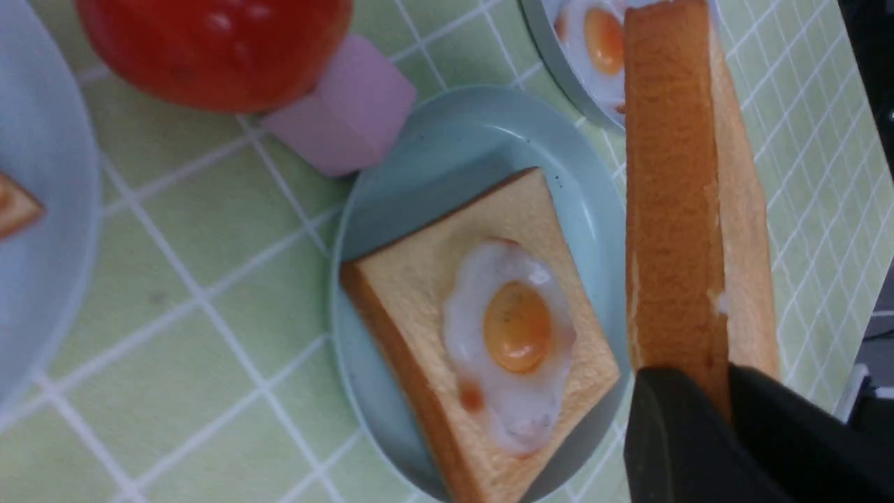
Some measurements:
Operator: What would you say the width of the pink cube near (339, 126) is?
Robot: 46 mm
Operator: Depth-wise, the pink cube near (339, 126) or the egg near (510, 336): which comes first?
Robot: The pink cube
